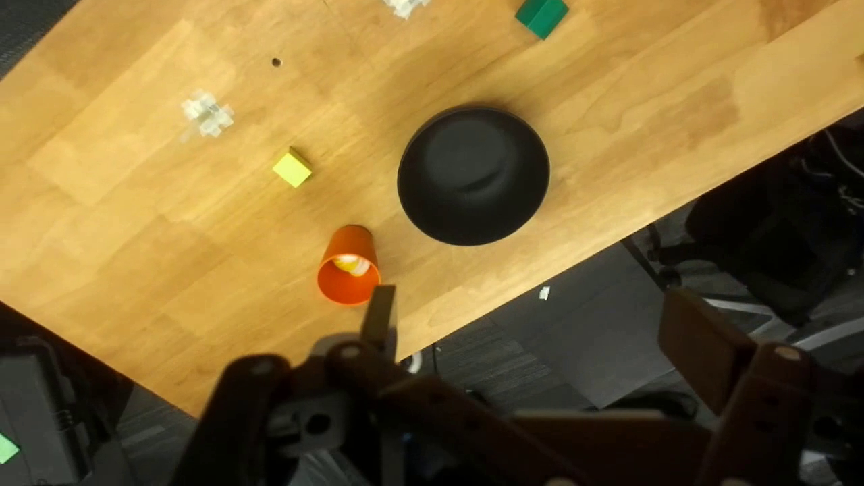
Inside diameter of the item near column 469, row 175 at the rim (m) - 0.156 m
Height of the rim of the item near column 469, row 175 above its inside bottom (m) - 0.055 m
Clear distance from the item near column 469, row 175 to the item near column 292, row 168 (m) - 0.103 m
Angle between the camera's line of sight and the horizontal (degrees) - 56°
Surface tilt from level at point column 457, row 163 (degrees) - 1°
